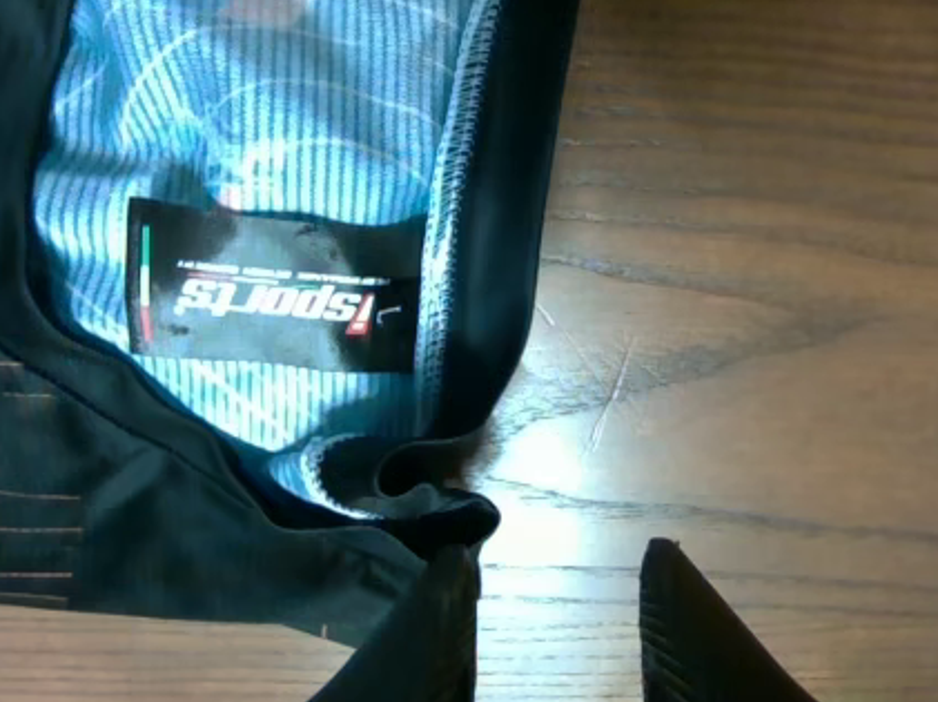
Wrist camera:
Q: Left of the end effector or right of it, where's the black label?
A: left
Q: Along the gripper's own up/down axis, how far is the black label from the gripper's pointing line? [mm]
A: 21 up
